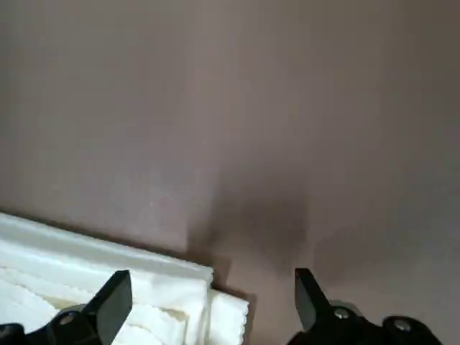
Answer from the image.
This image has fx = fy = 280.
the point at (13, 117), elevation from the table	0.0 cm.
